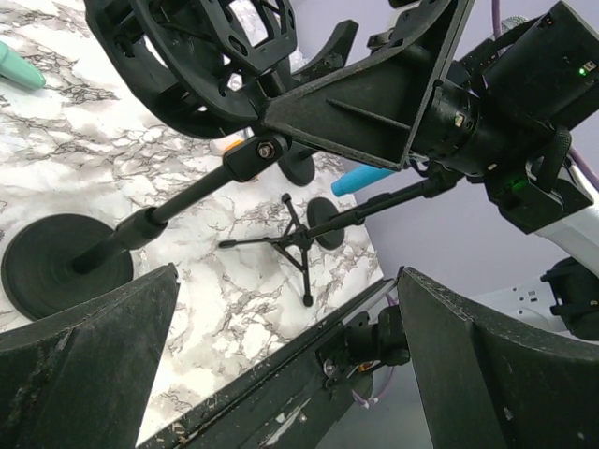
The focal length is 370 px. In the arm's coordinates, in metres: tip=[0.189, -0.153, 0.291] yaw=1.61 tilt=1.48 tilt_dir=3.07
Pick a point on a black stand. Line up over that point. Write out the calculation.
Black stand: pixel (67, 259)
Going straight down, the gripper lands at: (37, 364)
Offset right in the picture ≈ -0.011 m, ignoring height (the point only appears right of the landing spot because of the viewpoint)
Offset up in the picture ≈ 0.089 m
Picture right, in the arm's axes = (cos(yaw), sin(yaw)) = (cos(1.61), sin(1.61)) = (-0.039, 0.999)
Picture up, in the arm's axes = (-sin(yaw), cos(yaw)) = (-0.999, -0.039)
Move = offset right * picture right + offset up * picture up = -0.011 * (-0.039, 0.999) + 0.089 * (-0.999, -0.039) = (-0.088, -0.014) m
Target = tip + move = (0.189, -0.153) + (-0.088, -0.014) = (0.101, -0.167) m
Length of the move = sqrt((-0.088)^2 + (-0.014)^2) = 0.089 m
Already lined up (within 0.02 m)? 0.089 >= 0.02, so no
